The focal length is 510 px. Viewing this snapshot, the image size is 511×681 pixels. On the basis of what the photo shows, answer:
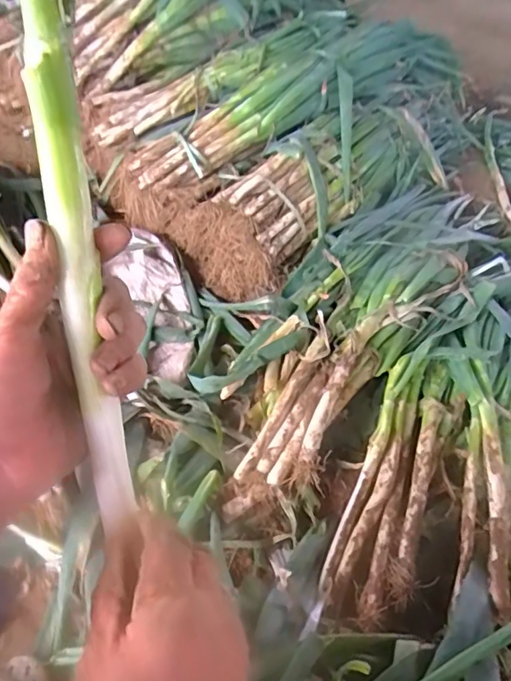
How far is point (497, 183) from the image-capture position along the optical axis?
1.591 m

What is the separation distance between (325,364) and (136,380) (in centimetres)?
71.5

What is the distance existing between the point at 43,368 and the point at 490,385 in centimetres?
86.0

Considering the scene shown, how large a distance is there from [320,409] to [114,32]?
127.9 centimetres

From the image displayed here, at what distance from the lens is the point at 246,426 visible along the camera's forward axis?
35.36 inches

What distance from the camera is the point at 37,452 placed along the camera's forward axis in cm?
24.7

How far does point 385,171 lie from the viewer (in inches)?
54.72

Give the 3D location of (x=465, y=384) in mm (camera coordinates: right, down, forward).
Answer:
(392, 82, 950)

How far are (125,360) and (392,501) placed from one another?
62.9 cm

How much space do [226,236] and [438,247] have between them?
486 millimetres

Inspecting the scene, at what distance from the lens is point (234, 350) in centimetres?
103.6

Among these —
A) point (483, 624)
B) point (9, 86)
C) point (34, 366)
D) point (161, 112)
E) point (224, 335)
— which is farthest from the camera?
point (9, 86)

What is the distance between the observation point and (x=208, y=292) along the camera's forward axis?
1160 millimetres

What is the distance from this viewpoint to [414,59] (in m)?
1.409

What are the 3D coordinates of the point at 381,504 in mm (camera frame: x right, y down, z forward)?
(193, 250, 777)

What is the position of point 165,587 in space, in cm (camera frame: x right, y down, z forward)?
(-3.8, 10.4, 21.4)

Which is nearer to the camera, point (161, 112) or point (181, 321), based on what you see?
point (181, 321)

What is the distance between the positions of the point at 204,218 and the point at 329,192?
1.115 ft

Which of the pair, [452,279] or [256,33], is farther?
[256,33]

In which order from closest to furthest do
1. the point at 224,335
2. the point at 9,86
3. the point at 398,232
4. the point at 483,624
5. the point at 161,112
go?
the point at 483,624
the point at 224,335
the point at 398,232
the point at 161,112
the point at 9,86

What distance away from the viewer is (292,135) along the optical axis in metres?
1.359

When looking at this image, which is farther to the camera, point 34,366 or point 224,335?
point 224,335

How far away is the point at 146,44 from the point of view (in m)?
1.454
